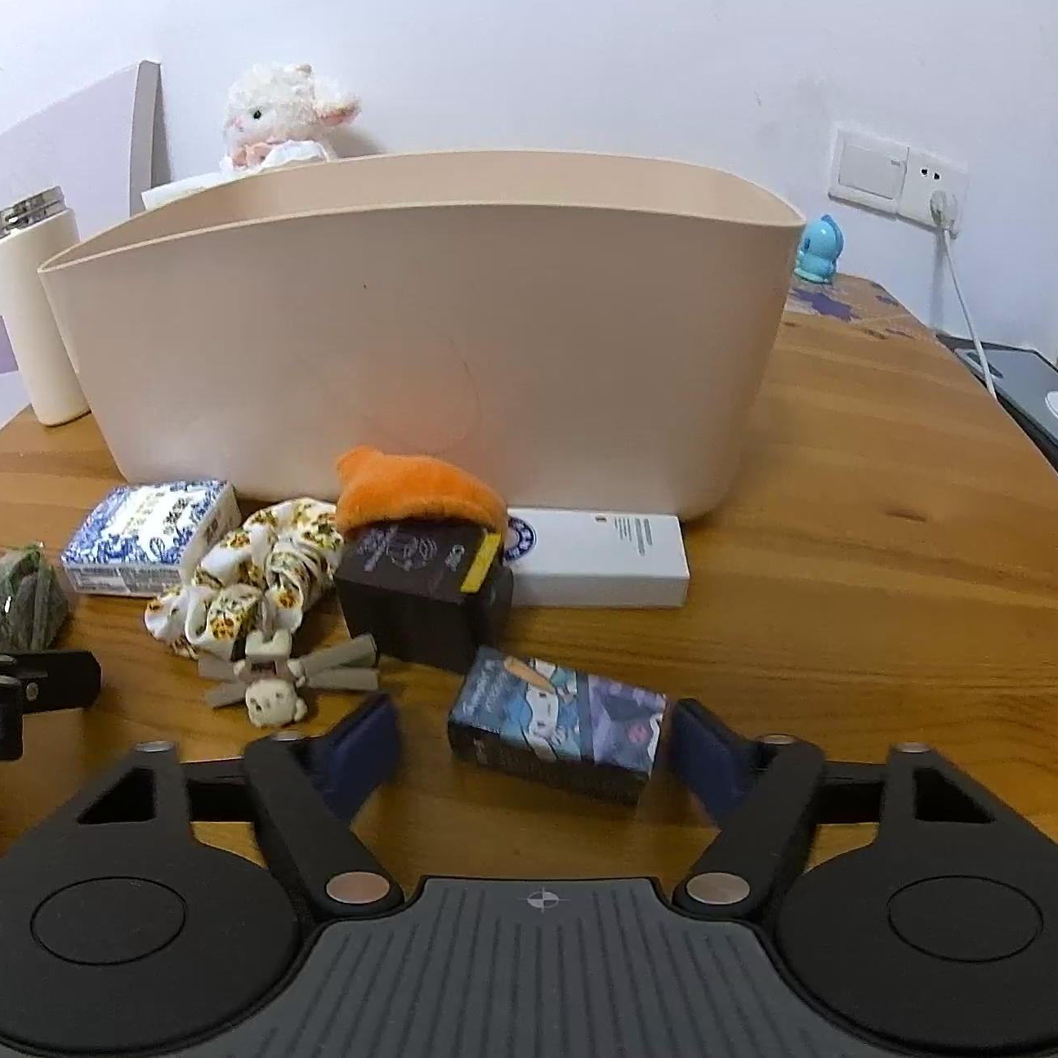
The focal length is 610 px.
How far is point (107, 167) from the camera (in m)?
0.44
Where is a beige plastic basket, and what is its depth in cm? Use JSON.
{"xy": [561, 325], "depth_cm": 15.2}
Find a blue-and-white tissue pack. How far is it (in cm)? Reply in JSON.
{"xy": [148, 536], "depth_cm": 17.6}
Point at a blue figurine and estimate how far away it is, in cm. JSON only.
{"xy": [820, 244], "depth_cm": 46.9}
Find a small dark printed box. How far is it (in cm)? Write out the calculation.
Position in the image: (538, 720)
Edges: (457, 698), (656, 752)
Size in pixels = √((656 - 457)² + (752 - 698)²) = 206 px
Real size ≈ 4.7 cm
Depth = focal length × real size / size in pixels = 610 × 4.7 / 206 = 13.9 cm
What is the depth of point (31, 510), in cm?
22.2
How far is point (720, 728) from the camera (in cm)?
12.0
